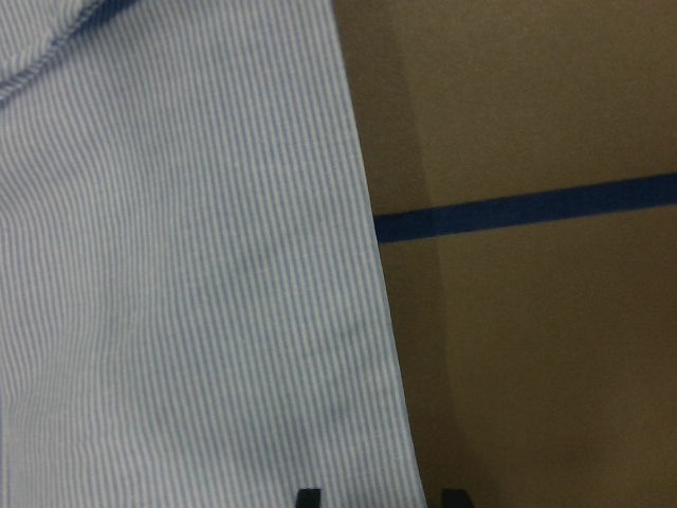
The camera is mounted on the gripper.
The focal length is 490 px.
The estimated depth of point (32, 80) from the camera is 17.0 centimeters.
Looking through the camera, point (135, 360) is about 16.7 centimeters away.
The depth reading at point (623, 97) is 15.3 centimeters.
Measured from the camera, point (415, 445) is 16.7 centimeters away.
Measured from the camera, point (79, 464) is 17.1 centimeters away.
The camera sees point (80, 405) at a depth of 17.1 centimeters.
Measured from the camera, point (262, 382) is 16.6 centimeters away.
